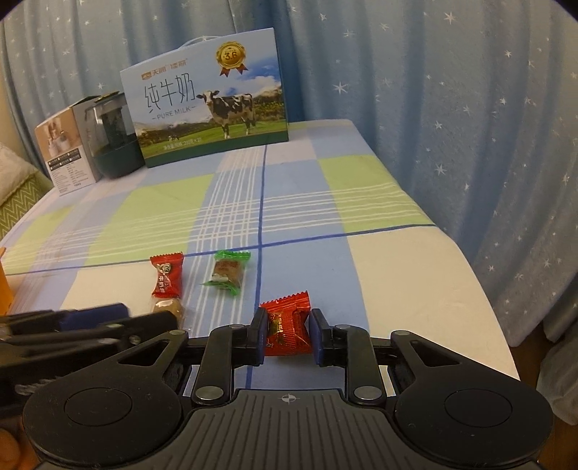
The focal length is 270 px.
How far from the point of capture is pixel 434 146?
1.770 ft

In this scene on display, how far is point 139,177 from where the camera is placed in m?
0.42

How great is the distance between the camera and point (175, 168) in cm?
41.3

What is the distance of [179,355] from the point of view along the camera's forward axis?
0.08 metres

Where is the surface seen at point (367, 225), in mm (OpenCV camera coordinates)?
(73, -23, 241)

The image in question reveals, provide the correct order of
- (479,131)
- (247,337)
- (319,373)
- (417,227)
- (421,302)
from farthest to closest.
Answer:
(479,131) → (417,227) → (421,302) → (319,373) → (247,337)

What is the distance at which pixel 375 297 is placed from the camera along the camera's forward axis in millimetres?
182

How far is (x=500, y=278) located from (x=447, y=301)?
2.848 feet

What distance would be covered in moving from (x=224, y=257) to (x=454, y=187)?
1.997 ft

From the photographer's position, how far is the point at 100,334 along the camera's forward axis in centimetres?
9.8

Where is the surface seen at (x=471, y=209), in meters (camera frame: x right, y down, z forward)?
(0.503, -0.111, 0.611)

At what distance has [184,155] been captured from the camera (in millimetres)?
438

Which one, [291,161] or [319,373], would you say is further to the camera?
[291,161]

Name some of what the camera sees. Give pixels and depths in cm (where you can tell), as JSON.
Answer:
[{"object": "milk carton", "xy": [205, 115], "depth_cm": 39.9}, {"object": "dark green canister", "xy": [111, 141], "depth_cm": 41.4}, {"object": "printed cardboard box", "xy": [61, 155]}]

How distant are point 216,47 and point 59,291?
0.41m

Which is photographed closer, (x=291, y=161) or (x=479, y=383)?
(x=479, y=383)

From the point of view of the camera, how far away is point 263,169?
358mm

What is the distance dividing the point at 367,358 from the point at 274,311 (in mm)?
78
